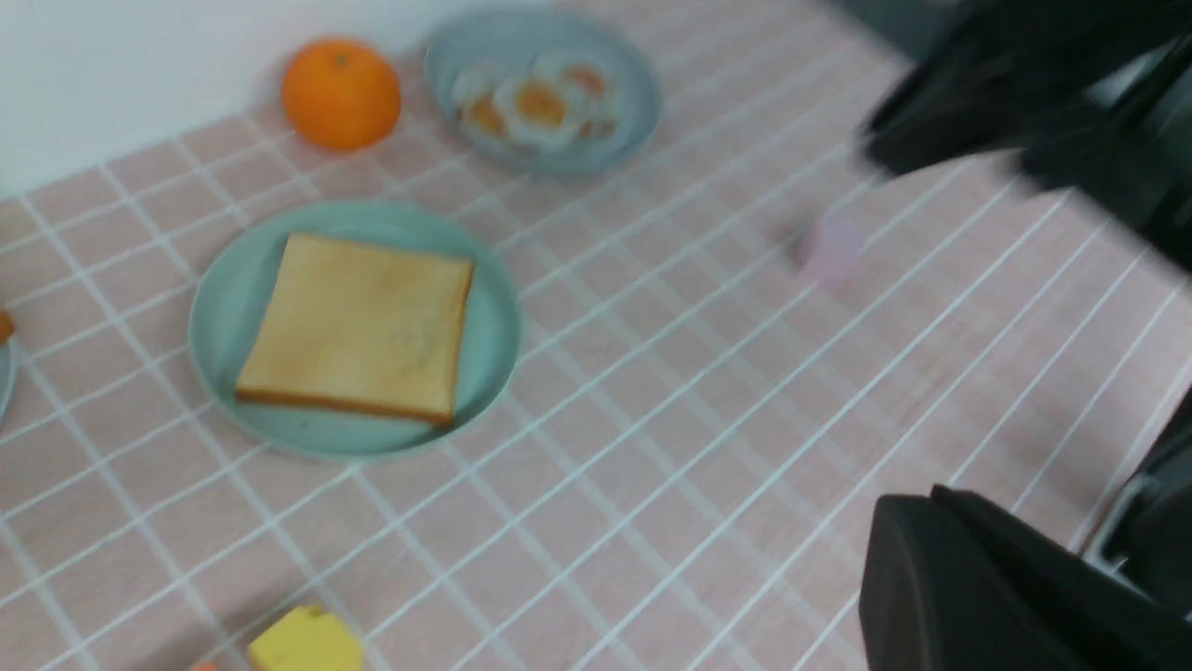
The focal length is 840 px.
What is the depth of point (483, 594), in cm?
45.3
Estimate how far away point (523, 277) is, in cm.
59.7
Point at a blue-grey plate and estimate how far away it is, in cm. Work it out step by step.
Pixel: (324, 434)
Opposite edges: (188, 329), (521, 329)
Size in the image = 521 − 188 = 333 px
True size ≈ 19.7 cm
Depth = focal length × true size / size in the image = 840 × 19.7 / 333 = 49.7 cm
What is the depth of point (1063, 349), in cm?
68.2
